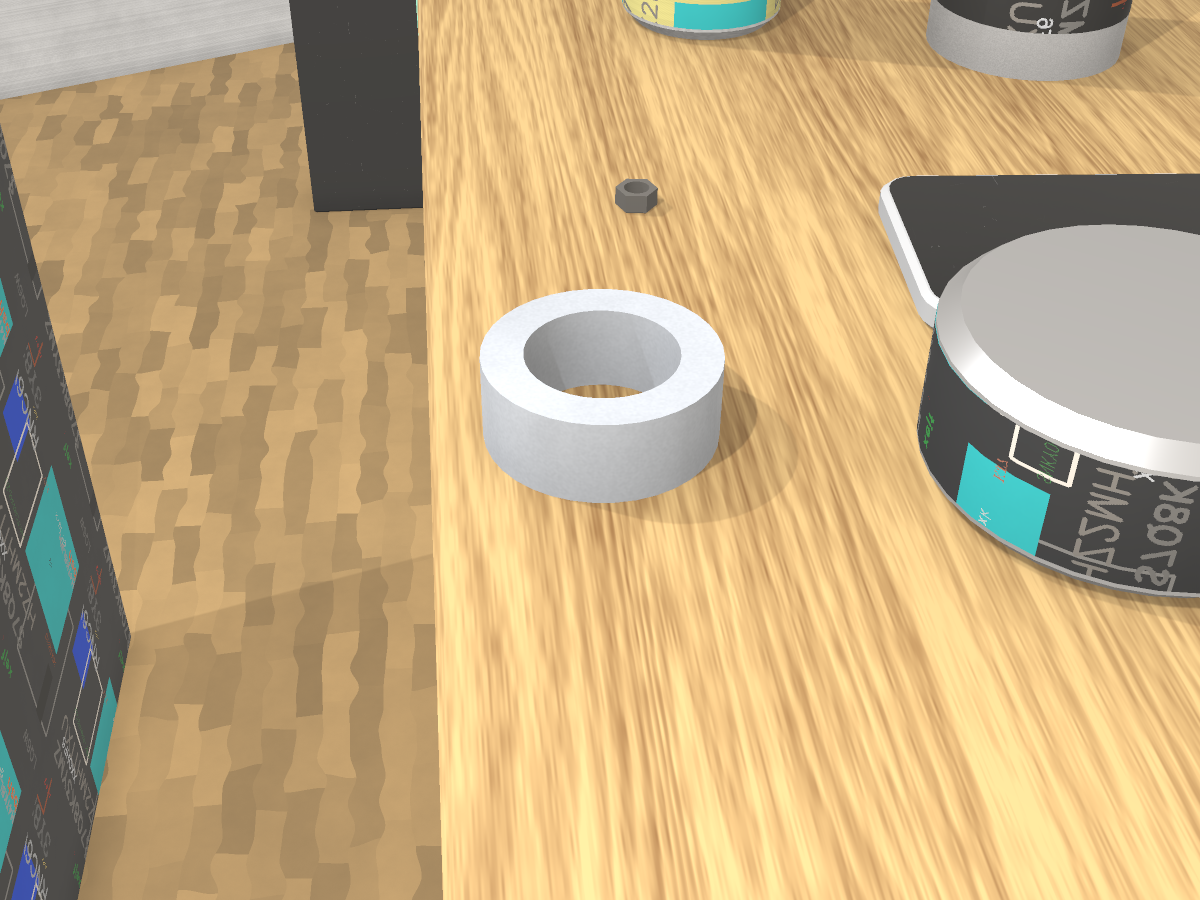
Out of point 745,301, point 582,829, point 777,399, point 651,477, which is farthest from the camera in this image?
point 745,301

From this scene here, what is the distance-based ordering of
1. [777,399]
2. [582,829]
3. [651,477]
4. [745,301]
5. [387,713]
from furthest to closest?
[387,713]
[745,301]
[777,399]
[651,477]
[582,829]

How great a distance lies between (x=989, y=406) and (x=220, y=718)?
1.333 meters

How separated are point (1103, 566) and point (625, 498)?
9.0cm

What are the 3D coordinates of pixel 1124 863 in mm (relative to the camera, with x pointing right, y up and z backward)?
(79, -63, -222)

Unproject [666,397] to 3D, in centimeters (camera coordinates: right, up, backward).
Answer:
(1.3, 1.0, -28.5)

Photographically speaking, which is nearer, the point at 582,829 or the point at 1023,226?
the point at 582,829

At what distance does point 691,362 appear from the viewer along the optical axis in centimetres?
29.5

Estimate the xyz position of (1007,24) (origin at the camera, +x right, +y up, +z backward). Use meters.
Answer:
(0.124, 0.129, -0.447)

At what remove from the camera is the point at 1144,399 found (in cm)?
25.8

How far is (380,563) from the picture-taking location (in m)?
1.676

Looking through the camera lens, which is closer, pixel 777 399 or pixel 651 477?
pixel 651 477

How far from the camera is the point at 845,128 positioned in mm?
426

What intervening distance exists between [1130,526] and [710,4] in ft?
0.877

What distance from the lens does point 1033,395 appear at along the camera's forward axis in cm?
26.0

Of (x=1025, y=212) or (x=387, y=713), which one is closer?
(x=1025, y=212)

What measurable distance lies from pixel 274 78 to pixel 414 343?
96.3cm

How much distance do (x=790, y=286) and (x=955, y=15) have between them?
155 mm

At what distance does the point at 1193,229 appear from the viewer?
1.191 feet

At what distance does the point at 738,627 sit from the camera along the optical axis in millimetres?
262

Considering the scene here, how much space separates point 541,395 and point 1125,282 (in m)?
0.117

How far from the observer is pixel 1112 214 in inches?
14.52

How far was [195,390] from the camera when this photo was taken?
194.3cm
